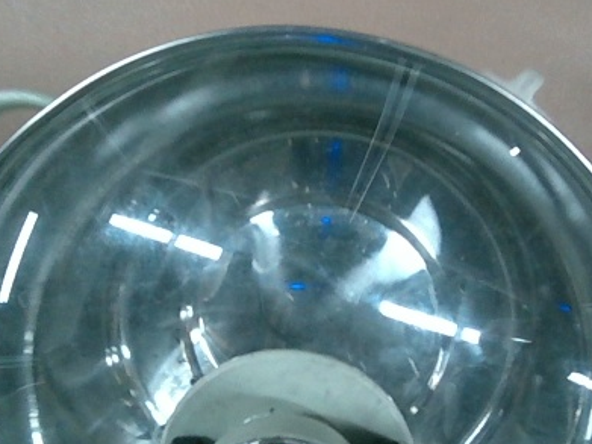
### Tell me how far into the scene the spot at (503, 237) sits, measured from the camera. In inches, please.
It's about 8.5 in away.

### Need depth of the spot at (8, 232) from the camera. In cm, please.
It's 20.5 cm away.

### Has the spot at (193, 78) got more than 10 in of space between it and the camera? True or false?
false

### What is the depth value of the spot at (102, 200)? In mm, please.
216 mm or so.

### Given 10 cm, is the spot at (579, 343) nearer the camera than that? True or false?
false

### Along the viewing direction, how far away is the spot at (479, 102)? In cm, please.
Close to 19.1 cm.

